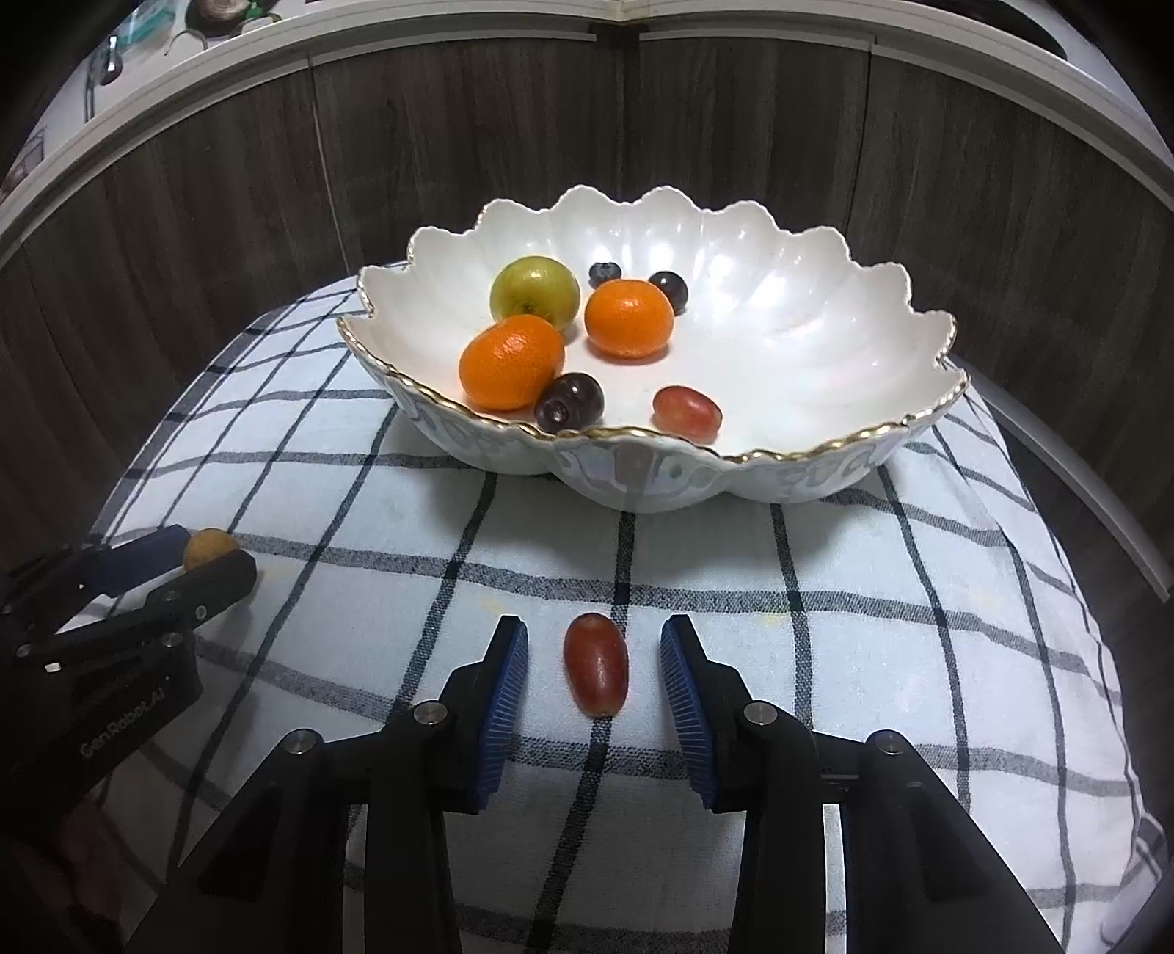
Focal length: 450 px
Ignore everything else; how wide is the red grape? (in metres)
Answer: 0.018 meters
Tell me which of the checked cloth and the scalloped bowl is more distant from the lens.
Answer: the scalloped bowl
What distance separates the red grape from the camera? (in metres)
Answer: 0.116 meters
